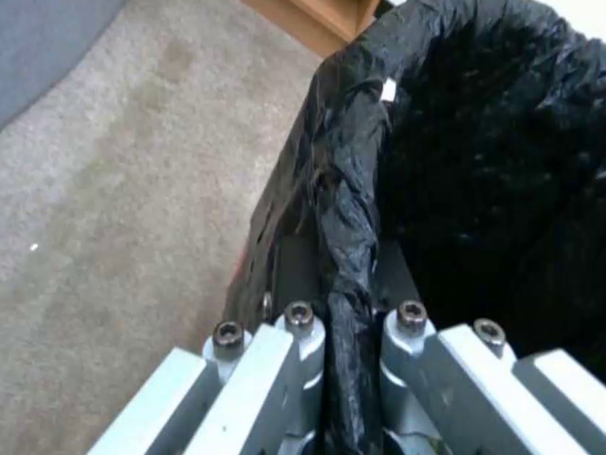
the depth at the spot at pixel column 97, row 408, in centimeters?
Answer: It's 32.9 cm away.
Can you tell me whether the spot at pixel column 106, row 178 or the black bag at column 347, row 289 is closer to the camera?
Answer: That would be the black bag at column 347, row 289.
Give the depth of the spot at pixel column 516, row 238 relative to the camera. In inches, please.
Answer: Roughly 8.7 in.
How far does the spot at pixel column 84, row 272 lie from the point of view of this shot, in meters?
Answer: I'd say 0.378 m.
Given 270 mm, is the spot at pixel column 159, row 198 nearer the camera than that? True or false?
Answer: false
